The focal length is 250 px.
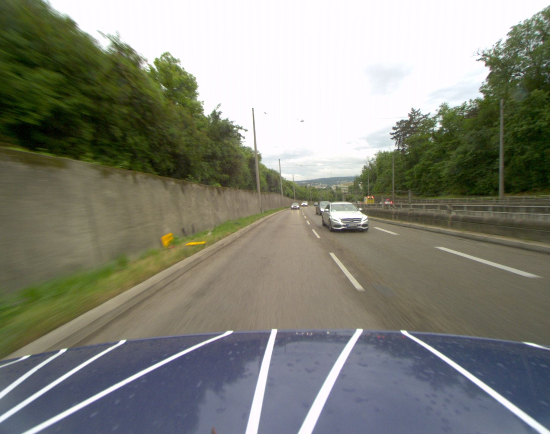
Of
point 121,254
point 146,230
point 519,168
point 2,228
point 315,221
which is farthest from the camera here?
point 519,168

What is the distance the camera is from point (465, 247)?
8.60 meters

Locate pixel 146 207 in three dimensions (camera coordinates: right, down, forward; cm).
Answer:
(-365, -29, 716)

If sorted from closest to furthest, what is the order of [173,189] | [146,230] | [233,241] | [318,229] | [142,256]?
[142,256] < [146,230] < [173,189] < [233,241] < [318,229]

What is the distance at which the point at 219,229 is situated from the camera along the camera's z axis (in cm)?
1270

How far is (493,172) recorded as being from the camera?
35228mm

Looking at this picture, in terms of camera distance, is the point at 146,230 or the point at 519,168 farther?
the point at 519,168

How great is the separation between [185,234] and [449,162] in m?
45.5

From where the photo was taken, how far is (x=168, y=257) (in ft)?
22.4

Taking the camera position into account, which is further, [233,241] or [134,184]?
[233,241]

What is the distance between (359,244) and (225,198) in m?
8.62

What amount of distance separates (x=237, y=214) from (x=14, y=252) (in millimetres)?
14006

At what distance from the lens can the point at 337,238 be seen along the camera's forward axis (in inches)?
432

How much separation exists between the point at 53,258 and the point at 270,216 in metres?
20.5

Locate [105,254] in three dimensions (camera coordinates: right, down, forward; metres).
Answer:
(-3.62, 0.79, 5.41)

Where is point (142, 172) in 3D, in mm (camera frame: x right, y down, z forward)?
(-5434, -1836, 10229)

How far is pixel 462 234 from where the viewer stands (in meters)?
10.3

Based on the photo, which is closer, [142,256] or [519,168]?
[142,256]

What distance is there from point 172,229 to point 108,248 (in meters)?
2.90

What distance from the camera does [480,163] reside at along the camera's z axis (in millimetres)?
35564

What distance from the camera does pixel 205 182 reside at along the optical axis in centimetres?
1815

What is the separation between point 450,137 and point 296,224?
46728 millimetres

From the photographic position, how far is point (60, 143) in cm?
702
